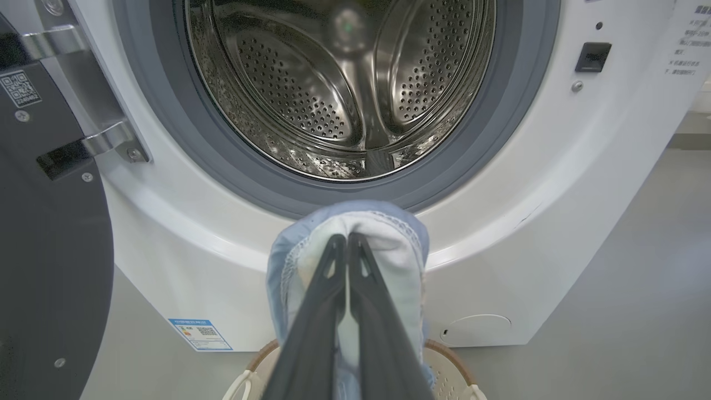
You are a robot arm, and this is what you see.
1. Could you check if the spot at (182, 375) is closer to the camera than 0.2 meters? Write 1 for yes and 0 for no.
0
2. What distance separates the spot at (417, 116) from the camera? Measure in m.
About 0.573 meters from the camera.
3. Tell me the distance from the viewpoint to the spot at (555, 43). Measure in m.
The depth is 0.198 meters.
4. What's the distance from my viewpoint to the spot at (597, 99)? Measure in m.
0.217 meters, roughly.
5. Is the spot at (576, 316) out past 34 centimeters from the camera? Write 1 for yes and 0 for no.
1
